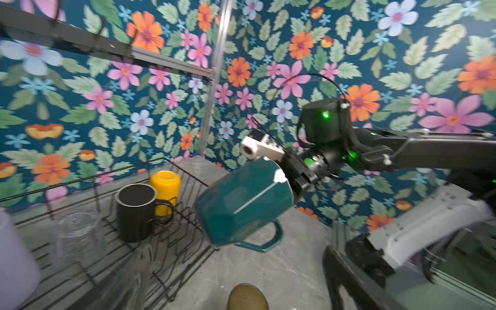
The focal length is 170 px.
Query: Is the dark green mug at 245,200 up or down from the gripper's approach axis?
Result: down
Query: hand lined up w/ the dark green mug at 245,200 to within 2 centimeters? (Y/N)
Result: N
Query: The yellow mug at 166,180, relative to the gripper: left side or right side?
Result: left
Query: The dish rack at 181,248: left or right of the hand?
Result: left
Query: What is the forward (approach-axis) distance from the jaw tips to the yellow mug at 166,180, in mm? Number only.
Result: 324
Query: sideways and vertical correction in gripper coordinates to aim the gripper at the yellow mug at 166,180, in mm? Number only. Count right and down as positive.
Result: [-184, 168]
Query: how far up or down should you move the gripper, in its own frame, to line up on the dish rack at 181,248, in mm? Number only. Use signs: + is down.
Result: 305
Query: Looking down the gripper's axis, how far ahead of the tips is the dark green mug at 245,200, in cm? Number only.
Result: 9.2
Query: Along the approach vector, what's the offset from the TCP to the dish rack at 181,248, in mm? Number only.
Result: 238
